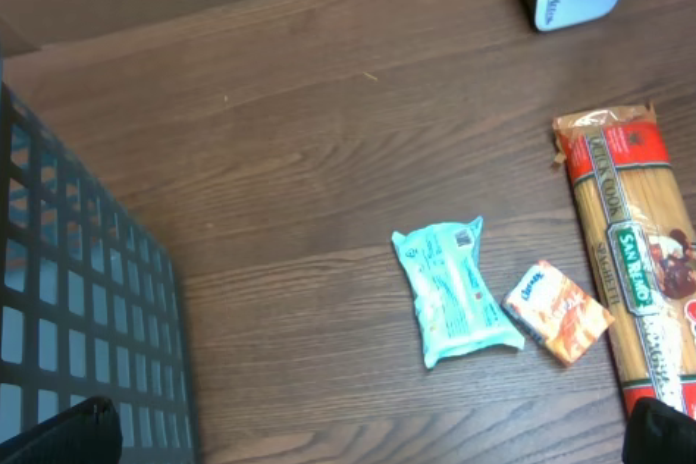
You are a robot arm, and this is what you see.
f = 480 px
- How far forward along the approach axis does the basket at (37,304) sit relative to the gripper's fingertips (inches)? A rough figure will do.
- 5in
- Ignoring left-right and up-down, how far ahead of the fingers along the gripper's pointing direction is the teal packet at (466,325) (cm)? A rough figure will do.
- 26cm
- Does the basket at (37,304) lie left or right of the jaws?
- Left
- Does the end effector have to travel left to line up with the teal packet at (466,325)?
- No
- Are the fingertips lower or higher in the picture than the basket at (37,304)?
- Lower
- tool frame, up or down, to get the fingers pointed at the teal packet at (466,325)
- Down
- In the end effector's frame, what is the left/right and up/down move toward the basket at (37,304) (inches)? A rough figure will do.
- Left 6in, down 2in
